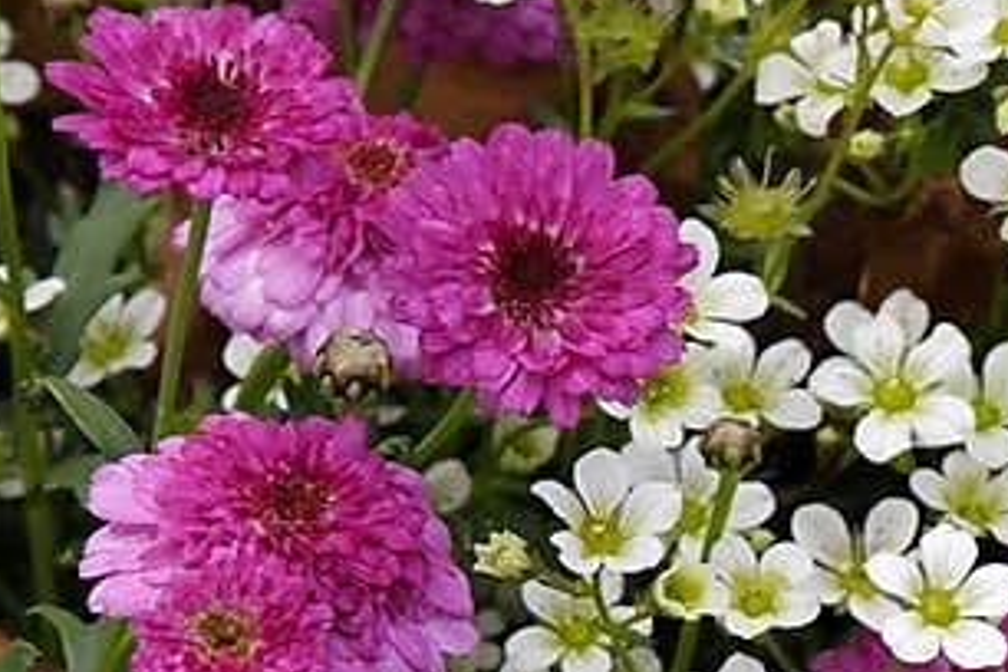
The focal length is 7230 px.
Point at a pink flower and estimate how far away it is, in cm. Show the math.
Pixel: (301, 528)
Edges: (93, 472), (476, 611)
Span in pixels = sqrt((476 - 93)^2 + (611 - 472)^2) = 407 px
Physical span ≈ 3.9 cm
Distance from the camera = focal length * physical span / span in pixels = 7230 * 3.9 / 407 = 69.3 cm
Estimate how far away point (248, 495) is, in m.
0.691
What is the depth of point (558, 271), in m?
0.709
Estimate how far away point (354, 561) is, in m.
0.692
